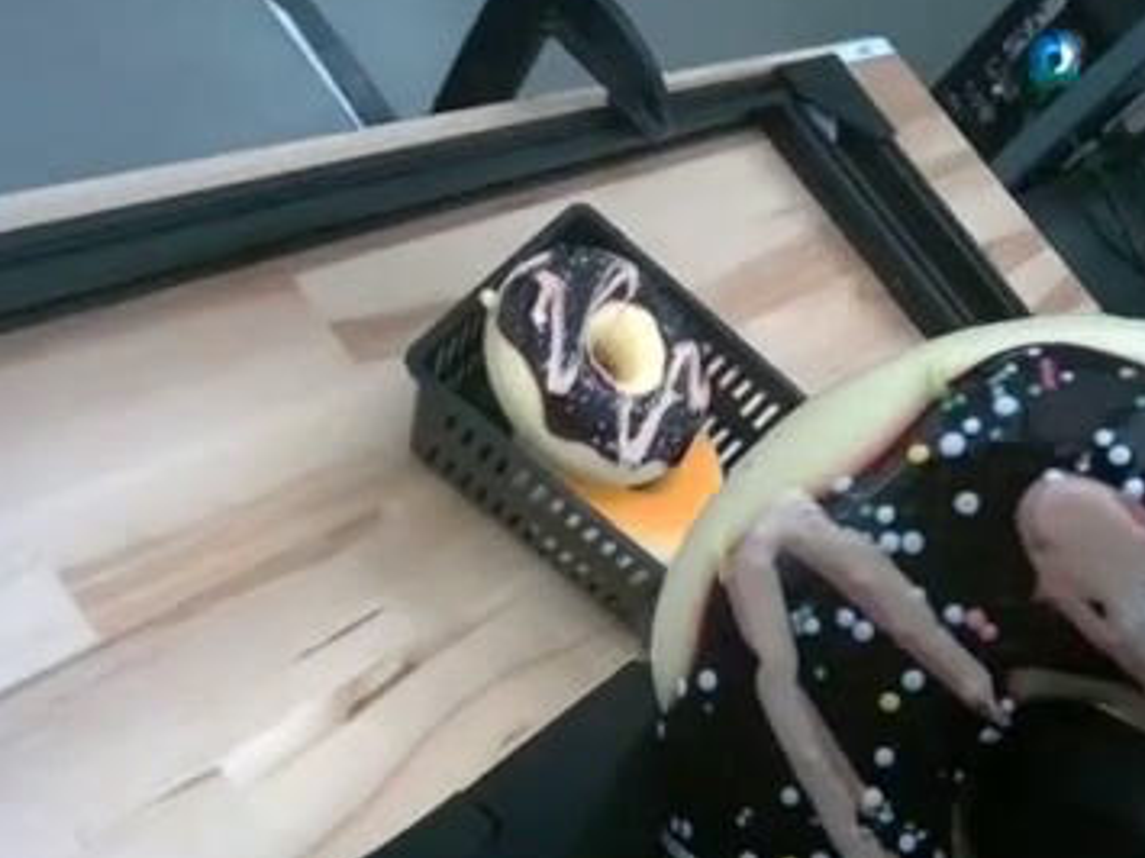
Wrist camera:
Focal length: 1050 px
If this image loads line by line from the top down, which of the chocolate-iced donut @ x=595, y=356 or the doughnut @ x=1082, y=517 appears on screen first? the chocolate-iced donut
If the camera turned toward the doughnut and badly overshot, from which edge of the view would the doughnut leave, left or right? left
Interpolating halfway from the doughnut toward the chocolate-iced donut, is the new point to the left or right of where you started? left
